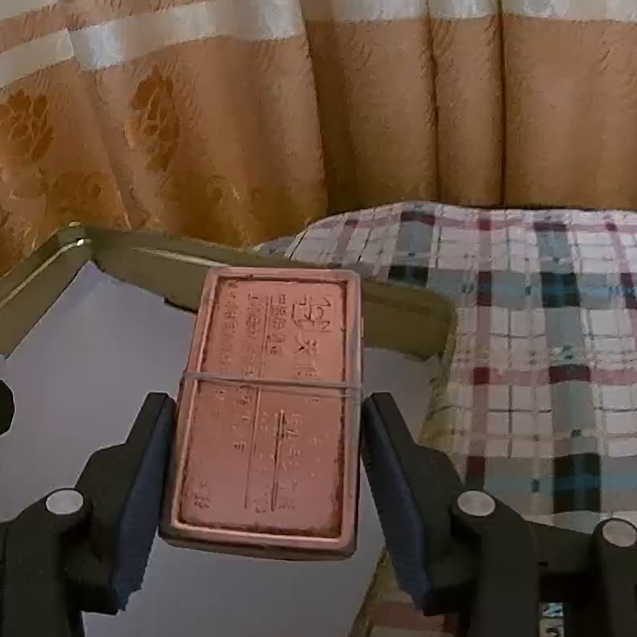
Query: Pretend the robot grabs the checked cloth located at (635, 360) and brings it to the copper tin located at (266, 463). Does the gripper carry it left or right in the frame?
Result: left
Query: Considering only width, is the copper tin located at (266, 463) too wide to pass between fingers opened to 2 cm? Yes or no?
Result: Yes.
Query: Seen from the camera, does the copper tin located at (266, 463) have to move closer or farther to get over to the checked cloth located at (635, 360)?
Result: farther
